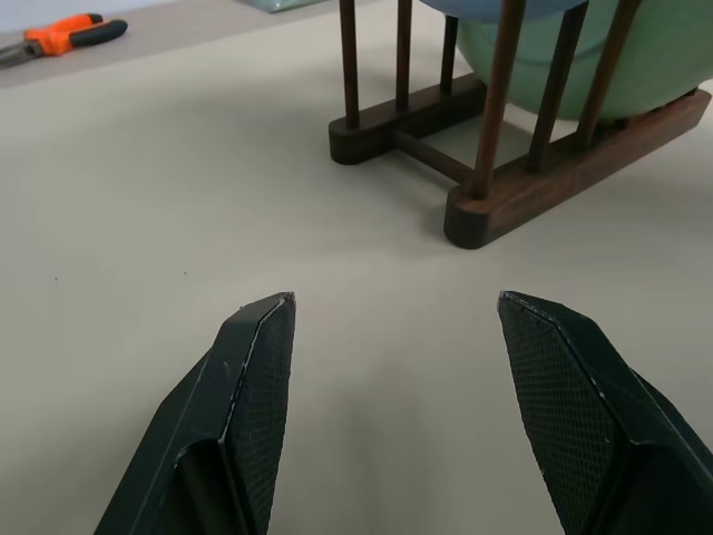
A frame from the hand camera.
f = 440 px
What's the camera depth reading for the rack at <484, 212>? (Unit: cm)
18.3 cm
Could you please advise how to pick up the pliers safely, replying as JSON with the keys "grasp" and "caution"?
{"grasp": "Hold them by the handles", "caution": "Keep clear of the metal jaws"}
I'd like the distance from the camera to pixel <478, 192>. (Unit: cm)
18.6 cm
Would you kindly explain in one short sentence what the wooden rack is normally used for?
It is normally used to hold dishes upright for drying or storage.
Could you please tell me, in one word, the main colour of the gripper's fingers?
Black
